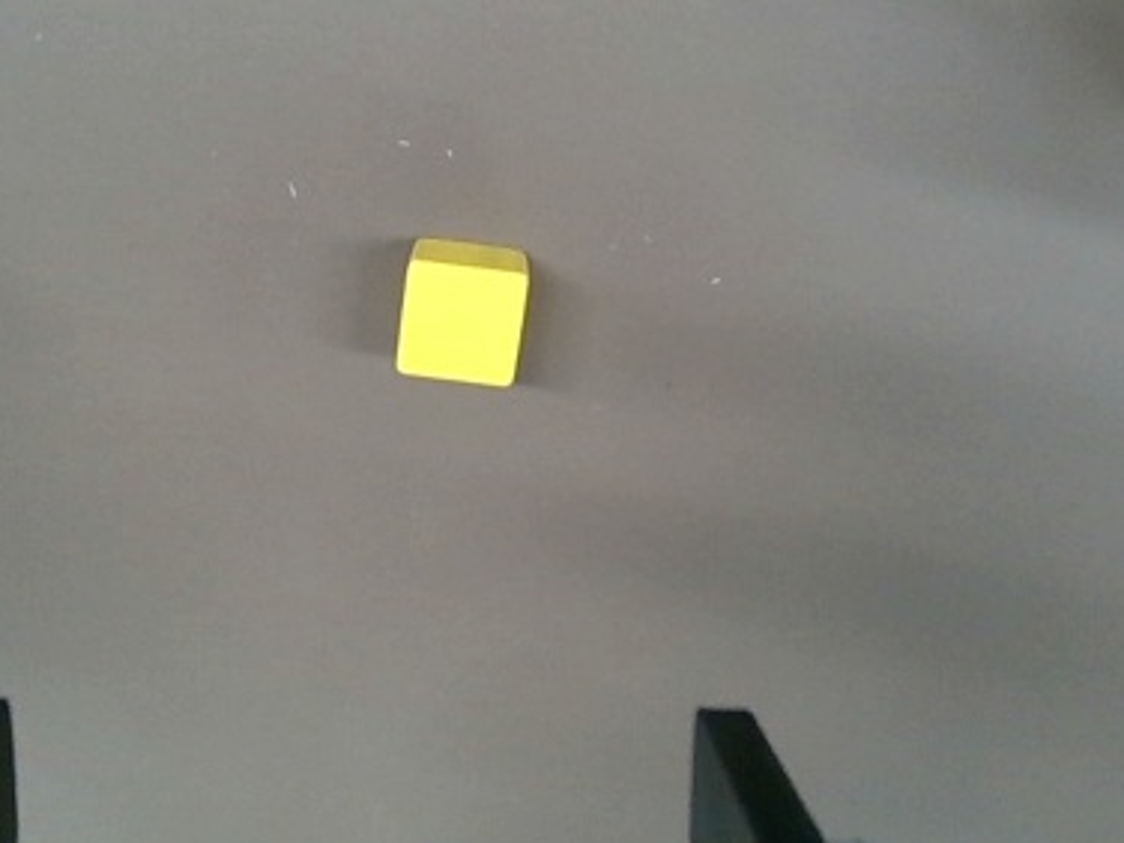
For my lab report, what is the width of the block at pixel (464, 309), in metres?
0.05 m
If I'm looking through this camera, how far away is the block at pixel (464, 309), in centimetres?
47 cm
